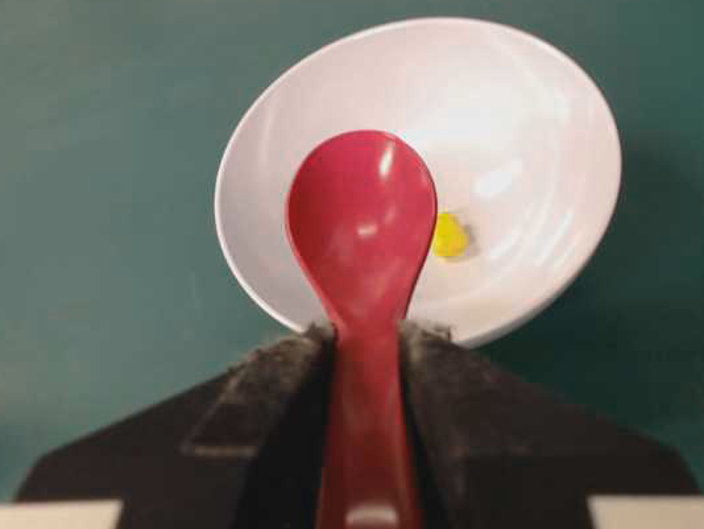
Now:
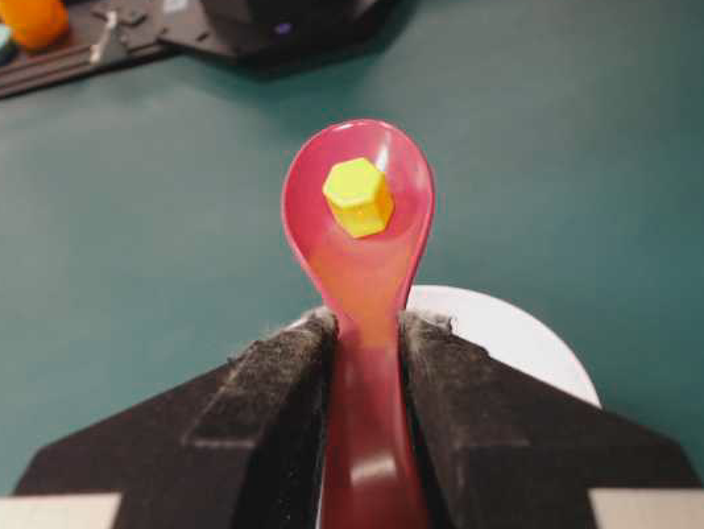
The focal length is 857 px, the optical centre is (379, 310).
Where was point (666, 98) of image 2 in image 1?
out of view
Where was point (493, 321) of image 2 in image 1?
[512, 62]
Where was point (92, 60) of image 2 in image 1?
out of view
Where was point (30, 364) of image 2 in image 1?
[46, 114]
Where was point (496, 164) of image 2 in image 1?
out of view
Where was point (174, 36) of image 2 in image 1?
out of view
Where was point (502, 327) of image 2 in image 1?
[521, 69]
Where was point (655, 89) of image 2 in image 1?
out of view
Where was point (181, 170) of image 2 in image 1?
out of view
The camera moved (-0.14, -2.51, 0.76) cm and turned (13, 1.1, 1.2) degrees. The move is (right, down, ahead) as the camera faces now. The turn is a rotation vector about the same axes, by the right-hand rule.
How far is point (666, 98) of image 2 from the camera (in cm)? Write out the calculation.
Same point in image 1: out of view, so can't triangulate
Depth ~ 52.5 cm
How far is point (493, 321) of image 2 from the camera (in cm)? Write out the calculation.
Same point in image 1: (512, 62)
Lens distortion: small
Corrected for the turn = (512, 62) rotated by (-13, -1.1, -1.2) degrees = (487, 261)
Parallax in y = 261 - 321 = -60 px
Pixels from centre = 261 - 310 = -49 px
Depth = (focal length * move down - pixels from centre * move ahead) / parallax = (857 * (-2.51) - (-49) * 0.76) / (-60) = (-2151.07 - (-37.24)) / (-60) = -2113.83 / (-60) = 35.2 cm
